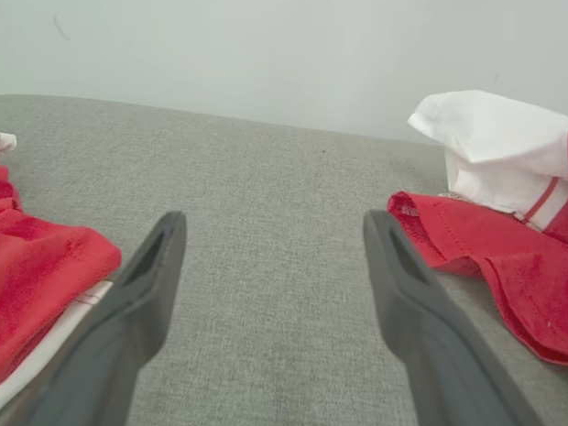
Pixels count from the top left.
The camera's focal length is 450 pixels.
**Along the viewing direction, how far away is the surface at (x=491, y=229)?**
0.259 m

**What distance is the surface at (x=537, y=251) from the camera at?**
0.246 m

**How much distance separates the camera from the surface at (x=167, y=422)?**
0.169 m

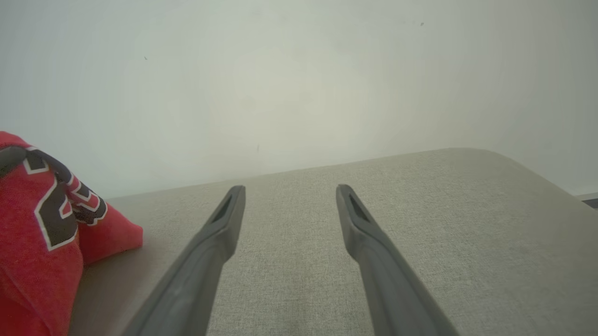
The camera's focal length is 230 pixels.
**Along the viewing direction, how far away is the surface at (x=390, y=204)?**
0.287 m

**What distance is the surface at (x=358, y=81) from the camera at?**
0.478 m

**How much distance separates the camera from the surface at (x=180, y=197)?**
0.401 m

